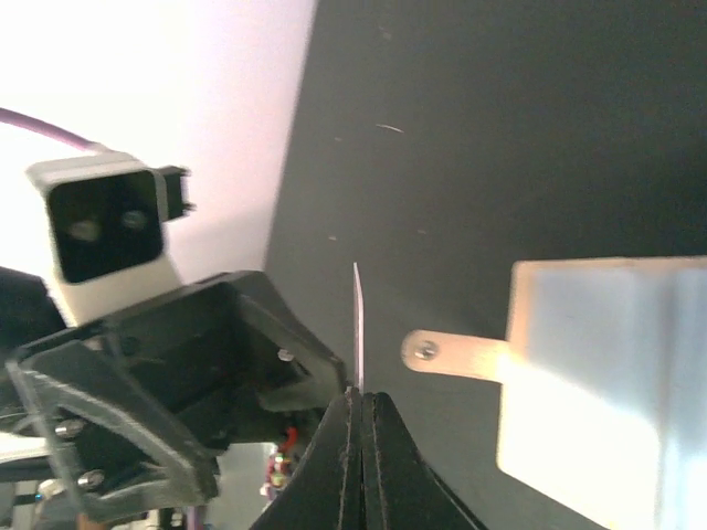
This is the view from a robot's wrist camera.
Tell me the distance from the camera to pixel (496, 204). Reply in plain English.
Looking through the camera, pixel (496, 204) is about 24.4 centimeters away.
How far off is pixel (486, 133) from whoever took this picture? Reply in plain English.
The estimated depth of pixel (486, 133) from the camera is 26.0 centimeters.
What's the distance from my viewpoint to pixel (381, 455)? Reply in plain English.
The camera depth at pixel (381, 455) is 6.5 centimeters.
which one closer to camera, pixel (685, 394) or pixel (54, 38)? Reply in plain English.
Looking at pixel (685, 394) and pixel (54, 38), the camera sits closer to pixel (685, 394).
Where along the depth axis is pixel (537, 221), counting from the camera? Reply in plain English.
Relative to the camera, pixel (537, 221) sits at a depth of 21.7 centimeters.
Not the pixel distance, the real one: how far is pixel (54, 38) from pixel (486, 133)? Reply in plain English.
A straight line from pixel (54, 38) to pixel (486, 133) would be 62.2 centimeters long.
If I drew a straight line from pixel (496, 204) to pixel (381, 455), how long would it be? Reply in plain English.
The direct distance between pixel (496, 204) and pixel (381, 455) works out to 20.6 centimeters.
